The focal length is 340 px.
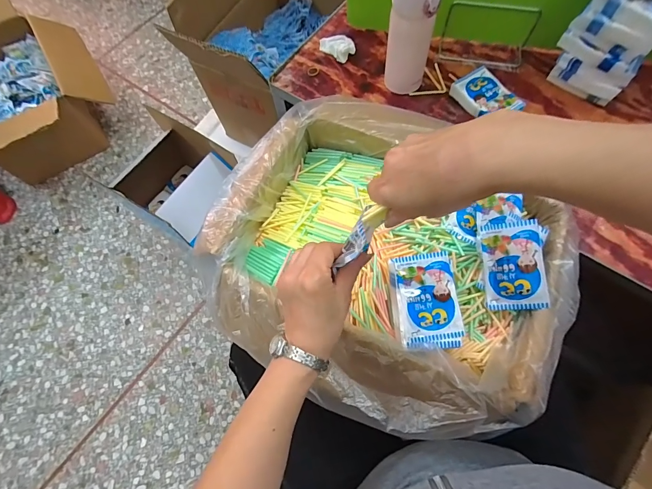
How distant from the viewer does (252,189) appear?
478 mm

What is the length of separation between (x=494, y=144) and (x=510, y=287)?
10.54 inches

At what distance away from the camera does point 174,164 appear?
102.3 cm

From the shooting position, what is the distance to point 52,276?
1212mm

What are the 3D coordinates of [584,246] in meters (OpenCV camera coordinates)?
(0.381, 0.003, 0.504)

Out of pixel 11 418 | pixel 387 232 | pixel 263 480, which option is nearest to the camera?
pixel 263 480

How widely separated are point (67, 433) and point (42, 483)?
0.129m

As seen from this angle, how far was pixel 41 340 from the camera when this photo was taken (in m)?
1.130

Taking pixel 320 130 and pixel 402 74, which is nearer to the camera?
pixel 320 130

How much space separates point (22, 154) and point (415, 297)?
1.557 metres

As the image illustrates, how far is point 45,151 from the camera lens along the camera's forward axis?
1.305m

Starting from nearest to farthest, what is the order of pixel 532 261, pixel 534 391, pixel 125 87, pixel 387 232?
pixel 534 391 < pixel 532 261 < pixel 387 232 < pixel 125 87

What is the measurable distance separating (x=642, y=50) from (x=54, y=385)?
5.300 feet

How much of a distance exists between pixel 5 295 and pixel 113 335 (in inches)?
17.30

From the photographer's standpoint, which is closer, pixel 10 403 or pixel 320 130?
pixel 320 130

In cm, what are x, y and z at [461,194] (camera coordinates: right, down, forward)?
(8.9, -3.2, 22.3)

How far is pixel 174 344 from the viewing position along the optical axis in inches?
43.70

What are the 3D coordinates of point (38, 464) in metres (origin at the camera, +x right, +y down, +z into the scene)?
(-0.844, 0.645, 1.001)

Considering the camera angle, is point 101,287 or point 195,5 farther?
point 101,287

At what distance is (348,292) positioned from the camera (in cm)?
33.8

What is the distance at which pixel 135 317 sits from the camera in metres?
1.148

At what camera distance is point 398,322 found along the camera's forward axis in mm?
422

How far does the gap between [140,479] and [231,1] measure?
132.1 cm
